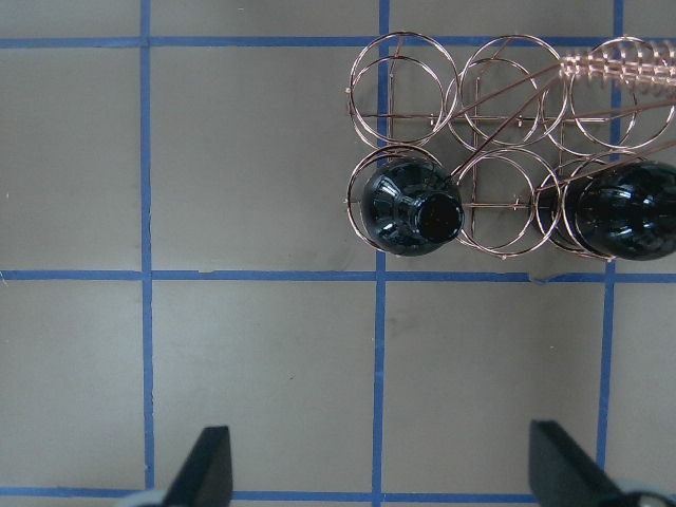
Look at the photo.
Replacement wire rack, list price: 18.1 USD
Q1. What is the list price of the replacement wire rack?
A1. The replacement wire rack is listed at 18.1 USD.

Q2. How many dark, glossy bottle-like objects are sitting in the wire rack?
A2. Two of them.

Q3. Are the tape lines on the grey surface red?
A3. No, the tape lines are blue.

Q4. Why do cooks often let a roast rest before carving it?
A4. Resting lets the juices settle back into the meat, so less runs out when it is sliced.

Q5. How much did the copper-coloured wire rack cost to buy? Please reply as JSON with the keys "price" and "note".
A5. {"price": null, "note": "The photo can't show what the rack cost."}

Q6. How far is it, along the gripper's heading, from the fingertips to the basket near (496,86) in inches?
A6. 14.1 inches

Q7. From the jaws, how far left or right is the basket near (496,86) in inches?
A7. right: 5.7 inches

